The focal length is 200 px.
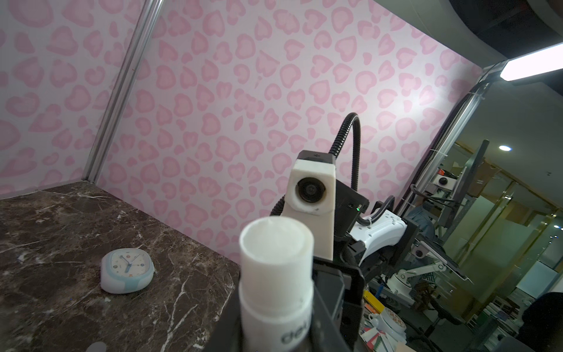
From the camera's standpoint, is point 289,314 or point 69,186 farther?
point 69,186

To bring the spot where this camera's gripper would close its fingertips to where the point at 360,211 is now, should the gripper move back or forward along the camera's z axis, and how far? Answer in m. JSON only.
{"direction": "forward", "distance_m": 0.136}

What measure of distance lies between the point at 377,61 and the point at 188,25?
62.6 centimetres

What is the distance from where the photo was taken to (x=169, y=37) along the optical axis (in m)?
0.64

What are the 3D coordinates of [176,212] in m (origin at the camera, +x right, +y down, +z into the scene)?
(-0.364, 0.128, 0.734)

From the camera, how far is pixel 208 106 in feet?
2.22

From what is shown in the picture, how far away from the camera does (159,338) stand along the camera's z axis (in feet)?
0.20

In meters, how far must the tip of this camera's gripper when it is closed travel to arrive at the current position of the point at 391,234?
0.37

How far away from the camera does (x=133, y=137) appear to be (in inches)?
27.15

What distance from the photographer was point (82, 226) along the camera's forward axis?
497 millimetres

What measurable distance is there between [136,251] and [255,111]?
0.51 m

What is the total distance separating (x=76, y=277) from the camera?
391 millimetres

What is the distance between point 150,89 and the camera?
664 mm

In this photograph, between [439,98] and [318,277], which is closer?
[318,277]

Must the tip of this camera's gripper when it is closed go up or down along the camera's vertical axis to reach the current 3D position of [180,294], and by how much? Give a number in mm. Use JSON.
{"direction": "down", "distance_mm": 218}

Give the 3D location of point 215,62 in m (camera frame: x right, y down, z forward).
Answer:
(-0.194, -0.350, 0.653)

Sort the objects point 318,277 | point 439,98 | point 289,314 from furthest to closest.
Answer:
point 439,98
point 318,277
point 289,314

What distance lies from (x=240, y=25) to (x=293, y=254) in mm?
758

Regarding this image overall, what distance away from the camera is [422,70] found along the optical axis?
651 millimetres

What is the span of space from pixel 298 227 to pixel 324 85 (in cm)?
69.3

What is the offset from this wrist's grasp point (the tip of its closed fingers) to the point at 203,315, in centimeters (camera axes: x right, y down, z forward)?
(-16.2, 25.5, 36.6)

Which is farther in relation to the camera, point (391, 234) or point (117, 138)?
point (117, 138)

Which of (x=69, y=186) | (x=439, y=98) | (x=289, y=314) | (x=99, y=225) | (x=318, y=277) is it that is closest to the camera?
(x=289, y=314)

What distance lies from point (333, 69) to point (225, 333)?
2.427 feet

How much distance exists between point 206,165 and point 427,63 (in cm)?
81.0

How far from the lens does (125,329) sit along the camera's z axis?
0.36 metres

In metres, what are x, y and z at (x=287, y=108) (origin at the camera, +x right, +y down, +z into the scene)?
(0.046, -0.214, 0.679)
